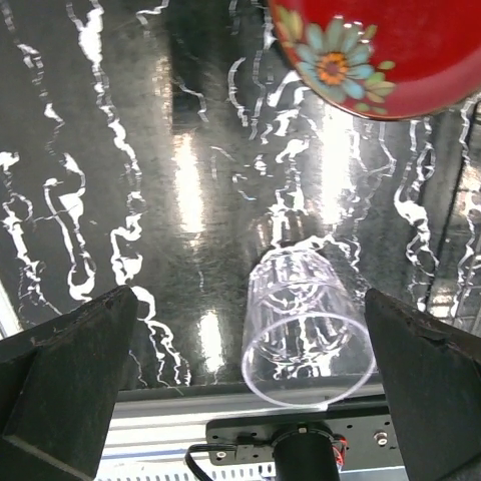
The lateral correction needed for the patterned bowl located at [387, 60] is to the right.
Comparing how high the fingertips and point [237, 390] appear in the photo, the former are higher.
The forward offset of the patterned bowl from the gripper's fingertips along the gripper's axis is 5.9 in.
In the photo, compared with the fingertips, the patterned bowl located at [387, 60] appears higher.
